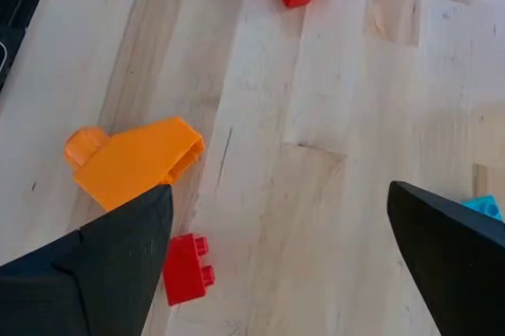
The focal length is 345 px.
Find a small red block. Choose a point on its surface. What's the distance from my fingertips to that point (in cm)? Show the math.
Where the fingertips would meet: pixel (289, 203), depth: about 10.9 cm
Small red block: pixel (185, 267), depth: about 17.5 cm
Ahead = object depth - fingertip depth = 17.5 - 10.9 = 6.6 cm
Right of the fingertips: about -4.7 cm
Down from the fingertips: about 4.4 cm
Distance = sqrt(ahead^2 + right^2 + down^2) = sqrt(6.6^2 + (-4.7)^2 + 4.4^2) = 9.2 cm
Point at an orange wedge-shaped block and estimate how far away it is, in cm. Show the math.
Location: (136, 160)
Edges: (74, 178), (192, 127)
Span in pixels = sqrt((192 - 74)^2 + (178 - 127)^2) = 129 px
Actual span: about 6.8 cm
Distance = focal length * actual span / span in pixels = 345 * 6.8 / 129 = 18.2 cm
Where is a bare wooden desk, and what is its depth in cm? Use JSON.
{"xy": [342, 114], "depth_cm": 23.7}
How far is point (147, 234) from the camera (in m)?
0.085
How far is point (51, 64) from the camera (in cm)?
23.2
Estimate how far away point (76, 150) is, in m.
0.191
